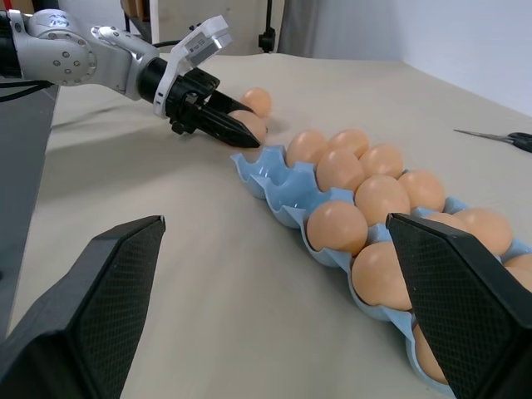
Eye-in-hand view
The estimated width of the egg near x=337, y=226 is 40mm.
